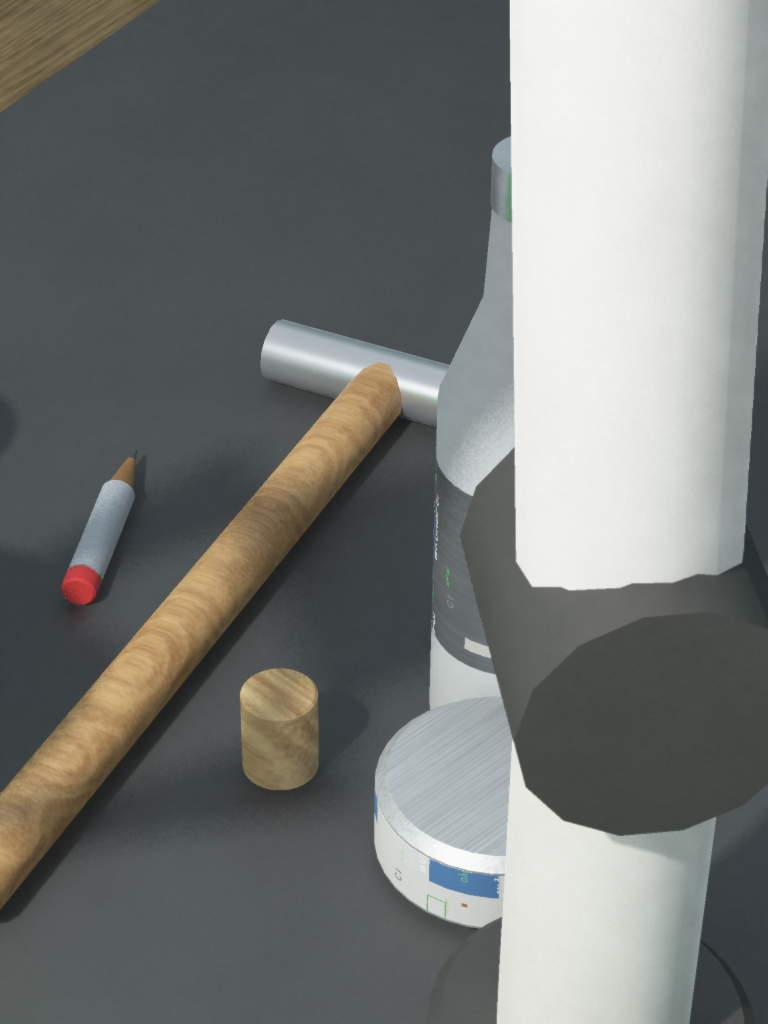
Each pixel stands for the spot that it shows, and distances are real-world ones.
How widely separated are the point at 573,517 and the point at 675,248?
0.082 metres

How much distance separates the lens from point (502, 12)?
4.407 ft

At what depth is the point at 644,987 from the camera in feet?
2.264

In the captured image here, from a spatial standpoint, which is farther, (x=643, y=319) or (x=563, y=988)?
(x=563, y=988)

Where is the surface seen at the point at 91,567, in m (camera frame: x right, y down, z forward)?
(-0.113, 0.021, 0.940)

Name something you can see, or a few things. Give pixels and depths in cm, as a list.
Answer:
- marker (100,536): 95.4 cm
- hammer (217,577): 91.7 cm

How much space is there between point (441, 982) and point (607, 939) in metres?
0.091

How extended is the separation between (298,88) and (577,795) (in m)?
0.722

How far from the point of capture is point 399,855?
80.8 centimetres

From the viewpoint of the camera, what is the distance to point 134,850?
2.752 ft

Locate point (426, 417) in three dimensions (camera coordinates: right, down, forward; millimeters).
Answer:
(18, -40, 1025)

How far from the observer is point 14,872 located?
0.807 meters

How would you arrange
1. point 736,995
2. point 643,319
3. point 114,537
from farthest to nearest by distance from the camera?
point 114,537
point 736,995
point 643,319

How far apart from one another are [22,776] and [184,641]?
0.089 m

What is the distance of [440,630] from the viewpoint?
33.88 inches

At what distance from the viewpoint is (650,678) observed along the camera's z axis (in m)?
0.598

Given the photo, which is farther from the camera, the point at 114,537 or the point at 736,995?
the point at 114,537

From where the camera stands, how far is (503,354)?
78.3cm
